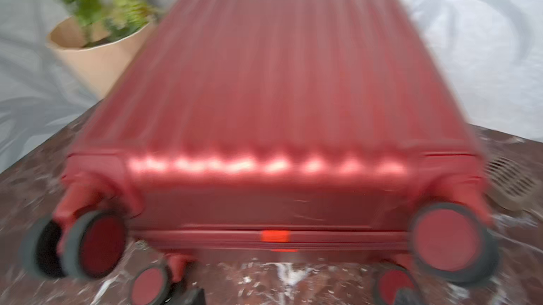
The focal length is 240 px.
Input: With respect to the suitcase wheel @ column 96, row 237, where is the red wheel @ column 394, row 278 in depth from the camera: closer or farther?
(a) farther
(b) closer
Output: a
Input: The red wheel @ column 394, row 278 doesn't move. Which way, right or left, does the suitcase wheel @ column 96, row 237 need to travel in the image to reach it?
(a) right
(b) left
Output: a
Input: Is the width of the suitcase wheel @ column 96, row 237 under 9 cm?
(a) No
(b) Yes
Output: b
